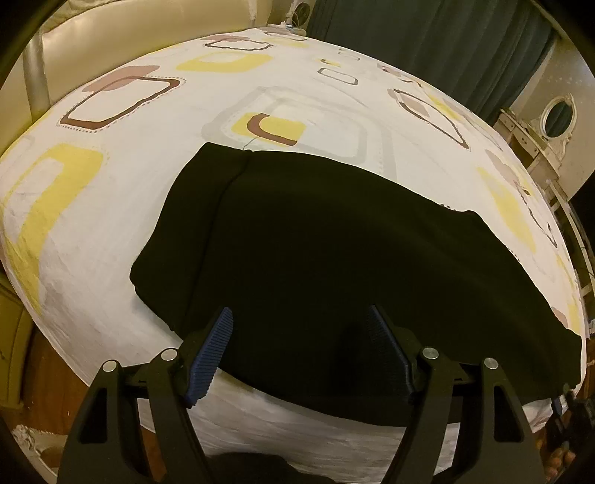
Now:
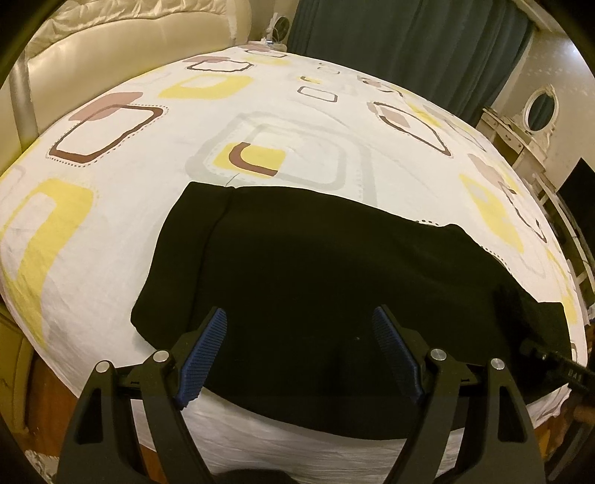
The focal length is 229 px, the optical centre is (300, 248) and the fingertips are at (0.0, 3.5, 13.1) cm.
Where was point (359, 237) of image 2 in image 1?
[383, 208]
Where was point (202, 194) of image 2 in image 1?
[217, 153]
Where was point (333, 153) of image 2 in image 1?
[354, 130]
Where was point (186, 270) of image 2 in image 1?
[196, 226]
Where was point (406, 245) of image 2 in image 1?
[426, 223]
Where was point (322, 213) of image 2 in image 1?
[342, 181]
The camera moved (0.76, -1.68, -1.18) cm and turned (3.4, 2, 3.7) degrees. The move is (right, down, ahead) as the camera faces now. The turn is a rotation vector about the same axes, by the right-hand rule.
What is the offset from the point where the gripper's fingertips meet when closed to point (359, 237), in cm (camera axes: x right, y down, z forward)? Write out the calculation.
In image 1: (383, 208)
Lens distortion: too large to triangulate
Estimated depth ≈ 18.8 cm
Right of the camera ≈ 5.0 cm
Down from the camera ≈ -0.9 cm
From the fingertips = (right, down, depth) − fingertips = (5.0, -0.9, 18.8) − (0.0, 3.5, 13.1) = (5.0, -4.4, 5.7) cm
Would the fingertips close on that exact spot? no
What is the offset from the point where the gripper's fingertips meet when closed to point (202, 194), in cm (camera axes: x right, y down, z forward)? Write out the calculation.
In image 1: (217, 153)
Lens distortion: too large to triangulate
Estimated depth ≈ 17.5 cm
Right of the camera ≈ -8.2 cm
Down from the camera ≈ -4.5 cm
From the fingertips = (right, down, depth) − fingertips = (-8.2, -4.5, 17.5) − (0.0, 3.5, 13.1) = (-8.2, -8.0, 4.4) cm
Would the fingertips close on that exact spot? no
